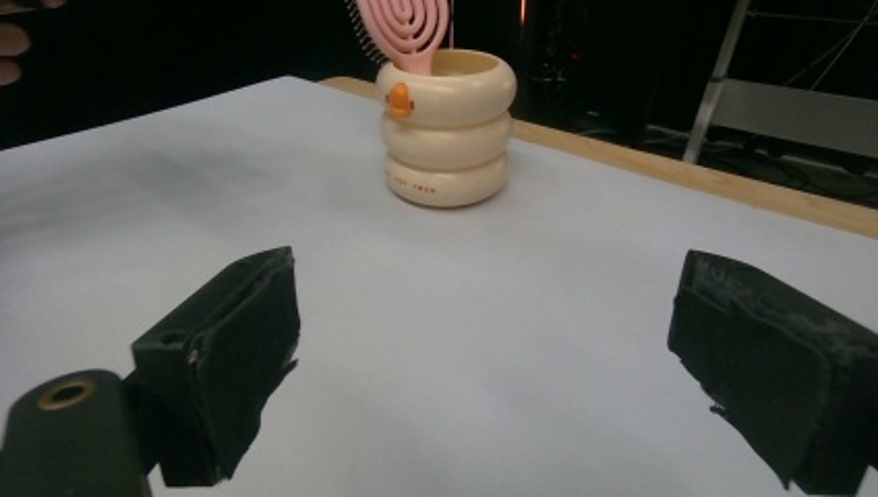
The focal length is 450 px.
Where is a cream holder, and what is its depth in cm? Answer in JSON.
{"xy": [446, 121], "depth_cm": 30.2}
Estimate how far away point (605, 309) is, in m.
0.256
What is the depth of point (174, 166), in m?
0.413
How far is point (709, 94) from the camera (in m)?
1.445
